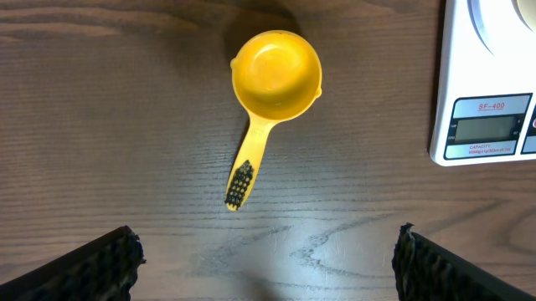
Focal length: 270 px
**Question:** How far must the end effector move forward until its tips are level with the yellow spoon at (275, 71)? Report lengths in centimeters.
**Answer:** 15.5 cm

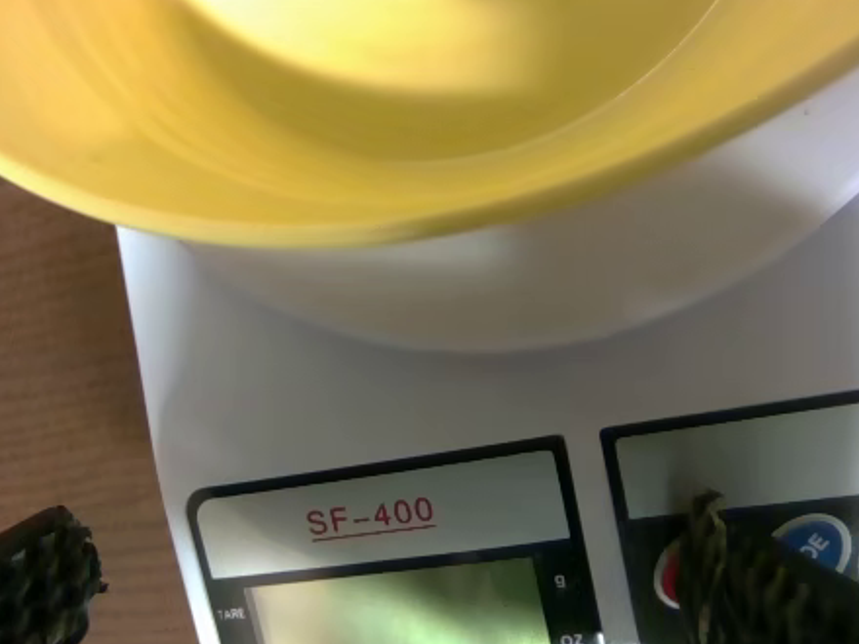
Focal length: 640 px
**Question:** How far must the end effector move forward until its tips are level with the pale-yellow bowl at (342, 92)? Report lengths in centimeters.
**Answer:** 2.4 cm

